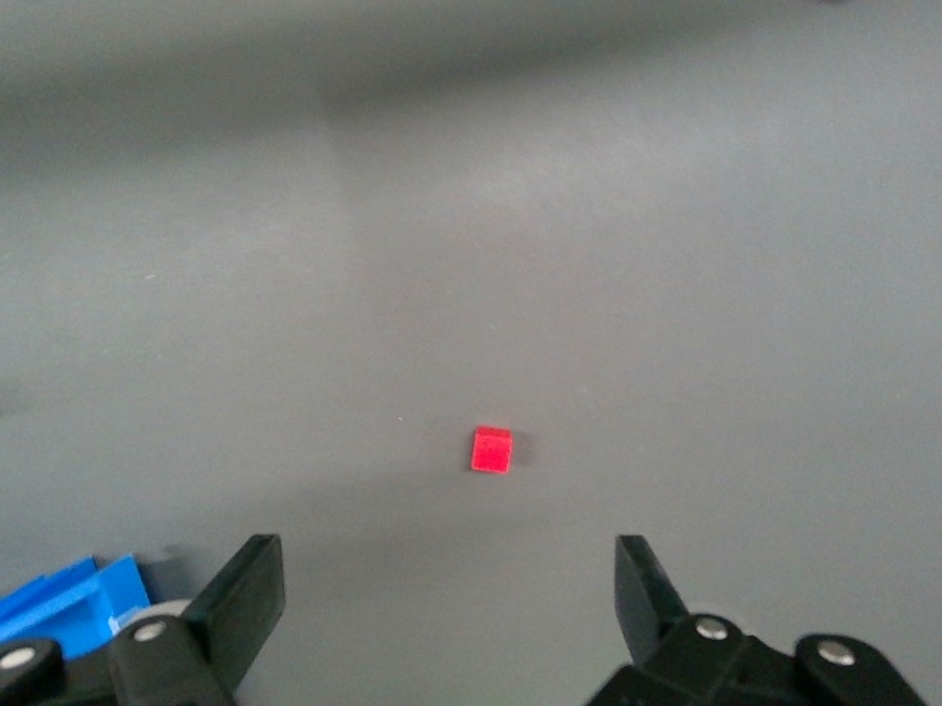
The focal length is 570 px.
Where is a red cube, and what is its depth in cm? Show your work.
Pixel: (492, 441)
Opposite edges: (489, 472), (495, 429)
Size in the image = √((495 - 489)² + (472 - 429)²) = 43 px
Actual size ≈ 4.4 cm
Depth = focal length × actual size / size in the image = 570 × 4.4 / 43 = 58.3 cm
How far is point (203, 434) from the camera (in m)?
0.595
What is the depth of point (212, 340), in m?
0.583
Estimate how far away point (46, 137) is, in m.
0.562
